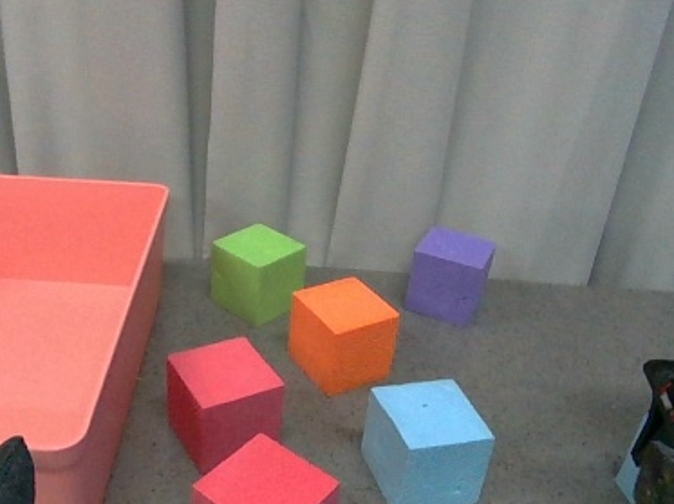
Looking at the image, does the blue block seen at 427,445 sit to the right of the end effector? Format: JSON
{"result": true}

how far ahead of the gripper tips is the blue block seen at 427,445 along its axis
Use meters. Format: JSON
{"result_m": 0.261}

